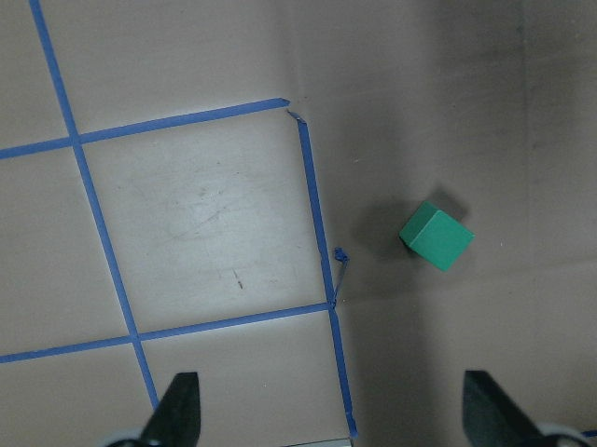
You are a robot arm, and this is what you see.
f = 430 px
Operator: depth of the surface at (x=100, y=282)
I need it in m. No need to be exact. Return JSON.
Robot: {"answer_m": 0.50}
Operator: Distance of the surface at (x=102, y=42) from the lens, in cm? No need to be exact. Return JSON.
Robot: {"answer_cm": 43}
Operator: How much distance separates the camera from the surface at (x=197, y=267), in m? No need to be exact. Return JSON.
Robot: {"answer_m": 0.49}
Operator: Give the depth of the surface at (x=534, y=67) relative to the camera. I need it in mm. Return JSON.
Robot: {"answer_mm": 444}
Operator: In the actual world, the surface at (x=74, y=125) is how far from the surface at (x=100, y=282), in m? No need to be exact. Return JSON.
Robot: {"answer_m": 0.18}
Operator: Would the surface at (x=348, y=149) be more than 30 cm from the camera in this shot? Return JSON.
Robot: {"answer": true}
